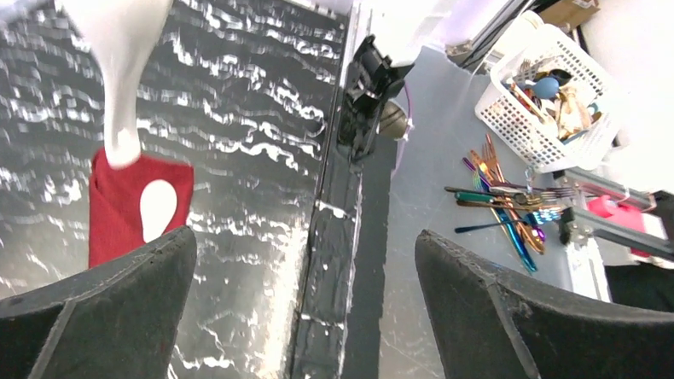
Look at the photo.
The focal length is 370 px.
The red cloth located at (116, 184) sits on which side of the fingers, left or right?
left

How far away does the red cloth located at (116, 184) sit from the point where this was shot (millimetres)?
464

